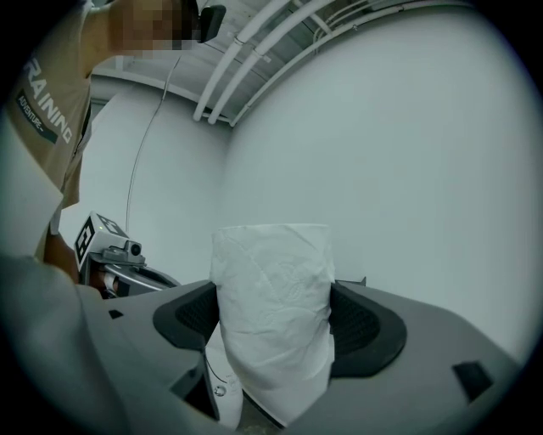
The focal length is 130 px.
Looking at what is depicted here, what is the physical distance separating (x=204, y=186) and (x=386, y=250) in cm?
135.8

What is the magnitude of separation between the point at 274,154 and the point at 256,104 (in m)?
0.939

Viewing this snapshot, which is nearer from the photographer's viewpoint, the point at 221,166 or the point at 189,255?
the point at 189,255

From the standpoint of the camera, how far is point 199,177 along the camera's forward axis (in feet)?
3.717

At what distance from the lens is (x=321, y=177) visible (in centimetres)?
42.2

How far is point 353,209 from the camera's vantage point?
1.070ft

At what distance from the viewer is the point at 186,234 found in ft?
3.212

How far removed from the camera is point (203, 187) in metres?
1.142

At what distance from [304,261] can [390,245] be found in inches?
12.79

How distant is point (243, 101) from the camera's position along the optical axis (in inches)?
49.33

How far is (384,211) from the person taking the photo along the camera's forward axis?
26.3 centimetres

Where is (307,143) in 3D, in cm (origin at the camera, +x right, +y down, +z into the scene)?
(15.1, -31.4, 49.4)

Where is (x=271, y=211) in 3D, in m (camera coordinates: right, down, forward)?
(-0.001, -0.026, 0.586)

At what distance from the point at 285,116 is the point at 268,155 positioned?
0.269 m

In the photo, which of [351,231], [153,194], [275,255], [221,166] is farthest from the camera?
[221,166]

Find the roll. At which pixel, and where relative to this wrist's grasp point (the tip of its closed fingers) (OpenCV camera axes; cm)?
(273,315), offset (0.8, -0.2, -4.9)

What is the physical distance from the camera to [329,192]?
1.282ft

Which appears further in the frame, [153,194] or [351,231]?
[153,194]
